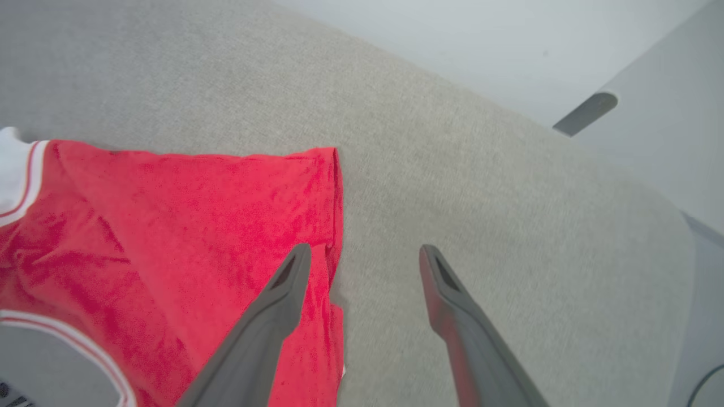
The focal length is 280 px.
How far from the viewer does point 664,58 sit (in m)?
0.32

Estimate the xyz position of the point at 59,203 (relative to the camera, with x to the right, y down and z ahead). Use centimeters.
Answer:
(-26.9, -1.8, 23.4)

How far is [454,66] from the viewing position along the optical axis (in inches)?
18.44

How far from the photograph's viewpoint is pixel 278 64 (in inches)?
11.52

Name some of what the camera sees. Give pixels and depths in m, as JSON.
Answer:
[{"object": "garment", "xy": [169, 226], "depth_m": 0.233}]

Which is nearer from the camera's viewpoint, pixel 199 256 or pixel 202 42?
pixel 199 256

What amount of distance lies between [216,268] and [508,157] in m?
0.29

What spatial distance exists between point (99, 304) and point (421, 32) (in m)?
0.54

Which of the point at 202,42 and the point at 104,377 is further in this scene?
the point at 202,42

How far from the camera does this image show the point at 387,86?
29.7cm

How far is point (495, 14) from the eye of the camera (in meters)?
0.37

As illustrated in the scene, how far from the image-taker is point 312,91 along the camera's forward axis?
11.20 inches

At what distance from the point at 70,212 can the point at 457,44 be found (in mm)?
527

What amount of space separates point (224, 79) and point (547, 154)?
0.34m

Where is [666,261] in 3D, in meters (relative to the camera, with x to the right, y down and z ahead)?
(0.306, 0.039, 0.268)

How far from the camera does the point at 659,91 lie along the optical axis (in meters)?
0.36

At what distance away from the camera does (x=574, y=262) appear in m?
0.26
